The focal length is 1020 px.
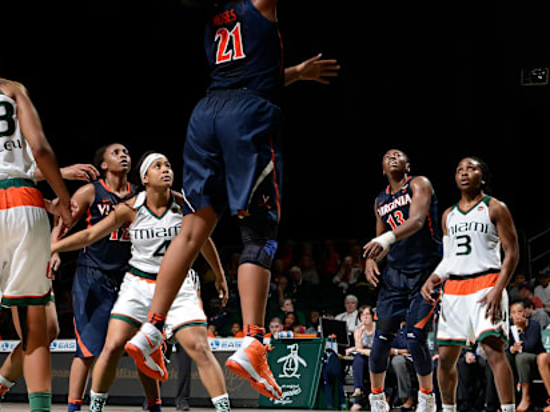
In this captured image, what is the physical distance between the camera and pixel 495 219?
759 centimetres

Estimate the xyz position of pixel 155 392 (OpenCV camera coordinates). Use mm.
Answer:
(-854, 1337, 7343)

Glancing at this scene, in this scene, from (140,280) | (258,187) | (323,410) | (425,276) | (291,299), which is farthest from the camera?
(291,299)

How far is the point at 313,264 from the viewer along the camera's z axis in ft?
57.7

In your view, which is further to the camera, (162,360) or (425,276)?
(425,276)

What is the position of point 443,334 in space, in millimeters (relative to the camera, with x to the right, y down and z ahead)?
(1267, 962, 7689)

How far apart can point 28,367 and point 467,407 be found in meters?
8.99

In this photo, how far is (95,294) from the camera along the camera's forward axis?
24.8 feet

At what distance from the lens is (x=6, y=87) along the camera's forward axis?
4.75 m

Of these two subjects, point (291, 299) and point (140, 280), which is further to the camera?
point (291, 299)

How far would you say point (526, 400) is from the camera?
12620mm

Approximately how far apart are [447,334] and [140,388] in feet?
24.1

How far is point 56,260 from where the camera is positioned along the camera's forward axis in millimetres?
7191

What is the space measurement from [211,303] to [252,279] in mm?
12396

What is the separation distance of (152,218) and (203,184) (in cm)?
266

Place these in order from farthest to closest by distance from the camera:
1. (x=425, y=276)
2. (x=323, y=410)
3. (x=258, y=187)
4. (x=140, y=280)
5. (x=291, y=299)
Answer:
(x=291, y=299), (x=323, y=410), (x=425, y=276), (x=140, y=280), (x=258, y=187)

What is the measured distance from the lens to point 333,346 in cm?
1340

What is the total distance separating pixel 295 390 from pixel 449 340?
19.9ft

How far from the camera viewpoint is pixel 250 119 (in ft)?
15.4

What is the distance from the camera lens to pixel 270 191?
470 centimetres

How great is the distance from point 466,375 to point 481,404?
1.61 ft

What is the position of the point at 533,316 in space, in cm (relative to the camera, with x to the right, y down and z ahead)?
(338, 145, 1340)

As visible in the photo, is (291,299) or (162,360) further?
(291,299)
